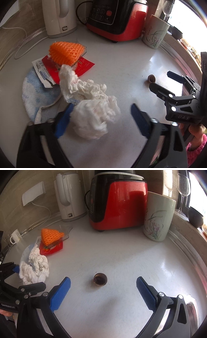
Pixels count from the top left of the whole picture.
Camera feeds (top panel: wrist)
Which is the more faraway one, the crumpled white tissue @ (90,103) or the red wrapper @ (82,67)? The red wrapper
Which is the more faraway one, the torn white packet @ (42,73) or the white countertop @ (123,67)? The white countertop
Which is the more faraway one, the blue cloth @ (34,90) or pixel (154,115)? Pixel (154,115)
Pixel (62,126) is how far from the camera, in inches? Approx. 2.8 in
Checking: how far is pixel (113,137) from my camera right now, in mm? Approx. 114 mm
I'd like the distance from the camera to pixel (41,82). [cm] Approx. 12.5 cm
